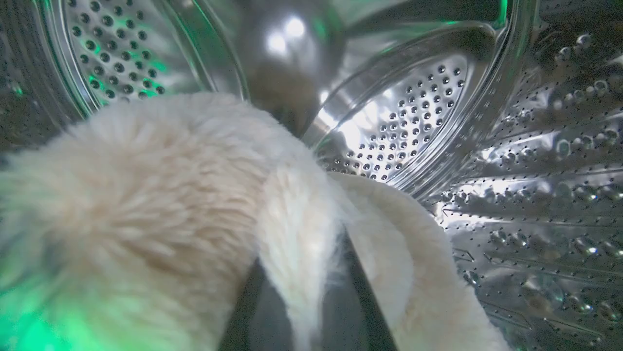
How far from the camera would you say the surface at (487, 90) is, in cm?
29
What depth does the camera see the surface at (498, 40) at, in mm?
270
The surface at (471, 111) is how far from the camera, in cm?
30
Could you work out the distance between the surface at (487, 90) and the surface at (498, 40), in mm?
58
